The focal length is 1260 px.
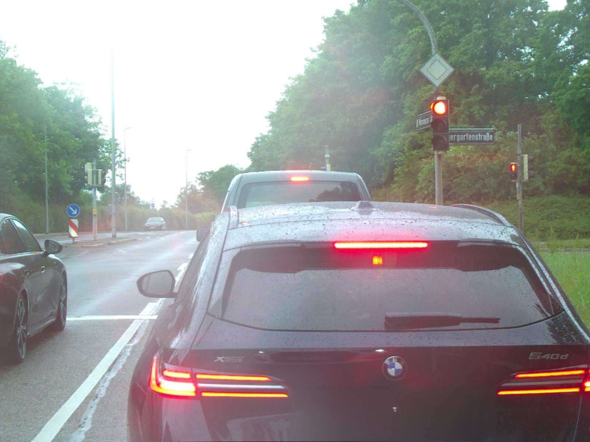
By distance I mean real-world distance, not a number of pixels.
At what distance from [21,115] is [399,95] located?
1031 inches

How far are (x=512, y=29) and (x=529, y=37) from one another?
35.8 inches

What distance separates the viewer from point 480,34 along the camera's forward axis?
58.4 metres

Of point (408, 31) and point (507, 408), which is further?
point (408, 31)

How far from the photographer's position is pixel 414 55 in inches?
2438

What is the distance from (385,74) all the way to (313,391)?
6102cm

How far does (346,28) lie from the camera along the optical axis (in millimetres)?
69021

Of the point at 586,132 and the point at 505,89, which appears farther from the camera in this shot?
the point at 505,89

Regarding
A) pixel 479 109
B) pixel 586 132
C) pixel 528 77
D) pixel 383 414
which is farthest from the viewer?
pixel 528 77

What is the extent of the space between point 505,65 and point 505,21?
3.34m

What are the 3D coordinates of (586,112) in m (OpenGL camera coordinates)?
(11.99, 4.44, -52.18)

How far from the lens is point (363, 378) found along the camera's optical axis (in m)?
4.16

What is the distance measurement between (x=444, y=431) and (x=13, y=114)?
7712 centimetres

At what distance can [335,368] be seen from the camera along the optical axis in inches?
164

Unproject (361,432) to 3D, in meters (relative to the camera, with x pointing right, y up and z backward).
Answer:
(0.22, -0.68, -4.11)

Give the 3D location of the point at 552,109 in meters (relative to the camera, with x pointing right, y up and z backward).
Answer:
(11.66, 5.02, -57.34)

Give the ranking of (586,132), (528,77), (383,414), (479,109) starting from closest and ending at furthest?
(383,414) < (586,132) < (479,109) < (528,77)

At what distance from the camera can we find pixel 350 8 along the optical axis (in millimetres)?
69312

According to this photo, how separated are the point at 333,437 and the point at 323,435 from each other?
0.12 ft

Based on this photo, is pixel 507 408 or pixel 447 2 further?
pixel 447 2

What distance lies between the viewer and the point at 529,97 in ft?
205

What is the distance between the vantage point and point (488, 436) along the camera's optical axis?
4138 mm

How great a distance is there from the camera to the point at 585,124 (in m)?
51.1
